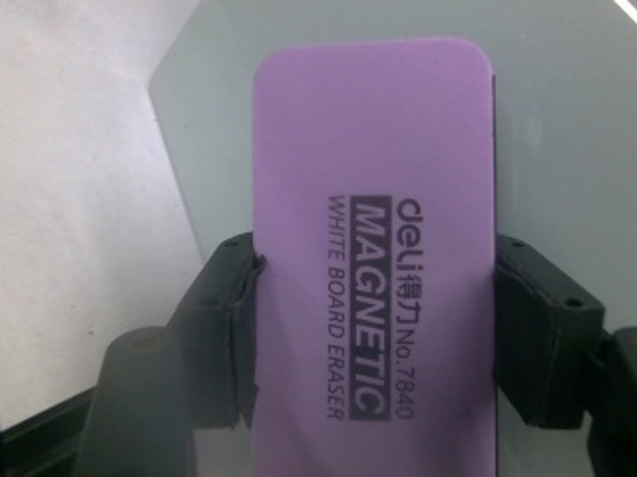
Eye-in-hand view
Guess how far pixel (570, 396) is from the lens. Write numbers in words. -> Seven centimetres.
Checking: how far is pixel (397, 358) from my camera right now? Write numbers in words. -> Nine centimetres.
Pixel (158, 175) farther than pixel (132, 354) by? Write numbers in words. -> Thirteen centimetres.
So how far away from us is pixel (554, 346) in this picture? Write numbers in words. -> Seven centimetres.
